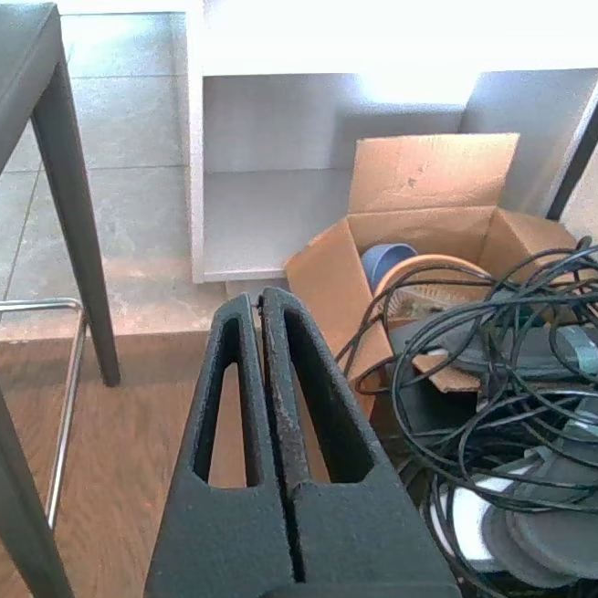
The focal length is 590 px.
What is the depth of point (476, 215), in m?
0.93
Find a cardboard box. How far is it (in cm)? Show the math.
Location: (426, 179)
Endpoints: (287, 274), (505, 176)
Span in pixels = √((505 − 287)² + (274 − 176)²) = 239 px
Physical span ≈ 36.0 cm
Depth = focal length × physical span / span in pixels = 590 × 36.0 / 239 = 88.9 cm
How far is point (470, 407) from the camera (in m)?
0.57
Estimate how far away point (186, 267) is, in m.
1.18
